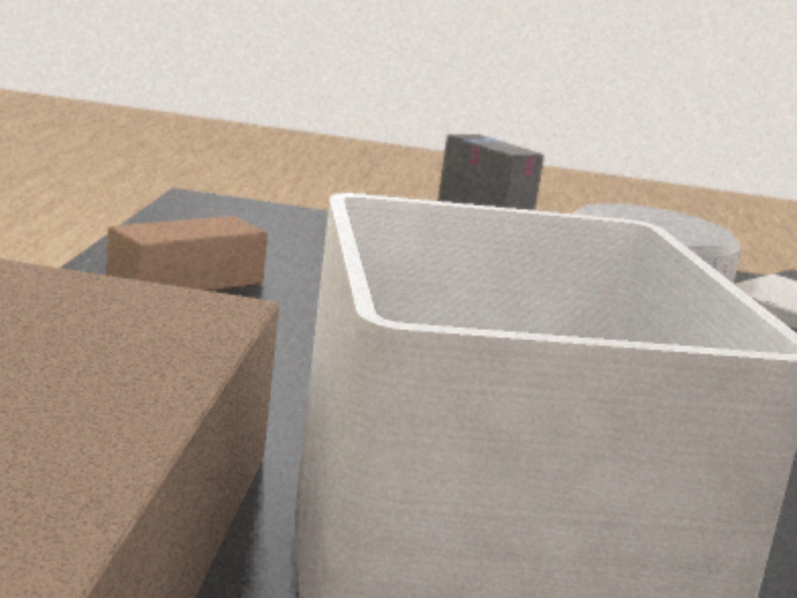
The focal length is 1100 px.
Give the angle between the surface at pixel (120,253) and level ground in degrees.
90 degrees

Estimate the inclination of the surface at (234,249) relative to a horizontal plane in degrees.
90 degrees

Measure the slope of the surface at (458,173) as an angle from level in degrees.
90 degrees

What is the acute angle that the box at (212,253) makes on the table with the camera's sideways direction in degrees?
41 degrees

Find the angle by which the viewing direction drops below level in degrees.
18 degrees

